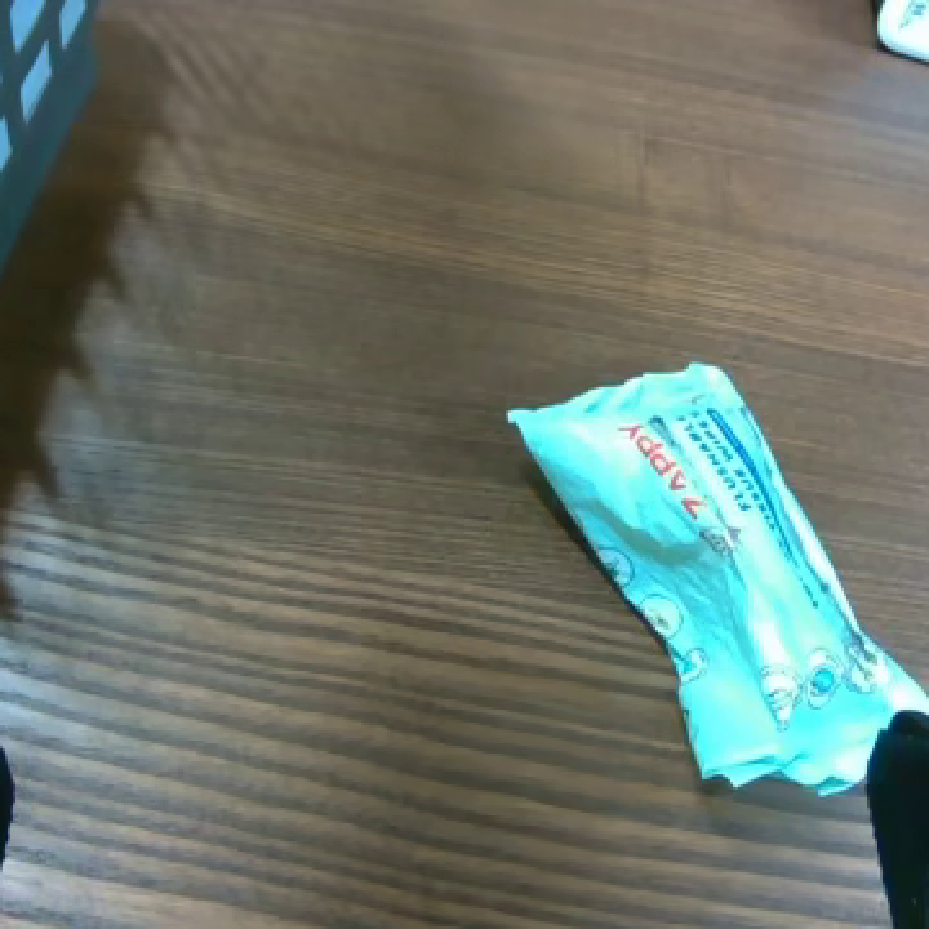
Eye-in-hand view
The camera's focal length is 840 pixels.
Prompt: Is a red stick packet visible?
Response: No

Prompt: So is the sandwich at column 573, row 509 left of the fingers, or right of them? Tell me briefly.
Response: No sandwich in view, so I can't say.

